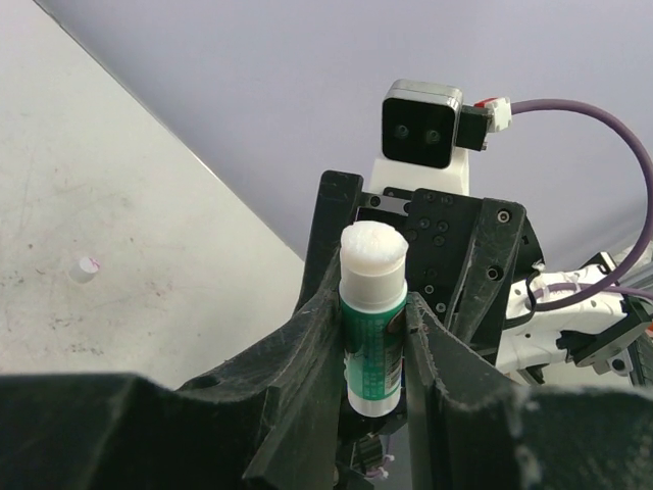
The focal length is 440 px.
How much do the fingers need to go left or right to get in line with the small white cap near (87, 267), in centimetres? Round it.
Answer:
30 cm to the left
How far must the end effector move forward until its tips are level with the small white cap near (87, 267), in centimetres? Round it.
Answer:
approx. 18 cm
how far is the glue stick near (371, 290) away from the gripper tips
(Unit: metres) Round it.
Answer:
approx. 0.03 m
